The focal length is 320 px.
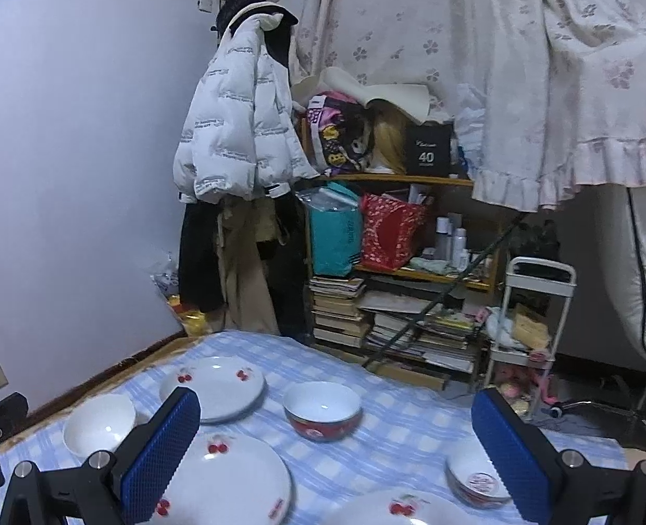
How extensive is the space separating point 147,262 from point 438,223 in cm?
118.2

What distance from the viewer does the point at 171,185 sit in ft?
4.289

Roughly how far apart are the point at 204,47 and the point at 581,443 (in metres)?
1.962

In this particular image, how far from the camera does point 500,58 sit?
0.703 metres

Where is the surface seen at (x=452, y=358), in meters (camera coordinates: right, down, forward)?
(0.473, 0.345, 1.066)

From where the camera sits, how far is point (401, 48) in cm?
105.3

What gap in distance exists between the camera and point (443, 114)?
1.086m

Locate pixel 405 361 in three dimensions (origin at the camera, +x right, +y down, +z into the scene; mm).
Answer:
(320, 381, 1182)

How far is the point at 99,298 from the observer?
3.542 feet

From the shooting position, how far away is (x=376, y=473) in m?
0.345

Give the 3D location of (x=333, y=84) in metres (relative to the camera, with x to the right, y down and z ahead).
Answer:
(0.035, -0.707, 1.129)

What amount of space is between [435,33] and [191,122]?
3.111 feet

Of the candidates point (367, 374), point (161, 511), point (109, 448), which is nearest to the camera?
point (161, 511)

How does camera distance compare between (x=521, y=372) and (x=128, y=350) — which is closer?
(x=521, y=372)

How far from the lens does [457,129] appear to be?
90.0 centimetres

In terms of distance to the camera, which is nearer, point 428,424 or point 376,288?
point 428,424

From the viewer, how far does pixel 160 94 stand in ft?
3.859

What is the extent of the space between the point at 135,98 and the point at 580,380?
224.3cm

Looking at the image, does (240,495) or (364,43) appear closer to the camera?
(240,495)

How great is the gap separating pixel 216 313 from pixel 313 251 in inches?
19.37

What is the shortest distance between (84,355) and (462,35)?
197.1 cm

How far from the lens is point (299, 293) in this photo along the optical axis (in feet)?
4.419

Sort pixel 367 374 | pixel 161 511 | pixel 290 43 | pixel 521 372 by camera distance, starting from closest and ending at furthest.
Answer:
1. pixel 161 511
2. pixel 367 374
3. pixel 521 372
4. pixel 290 43
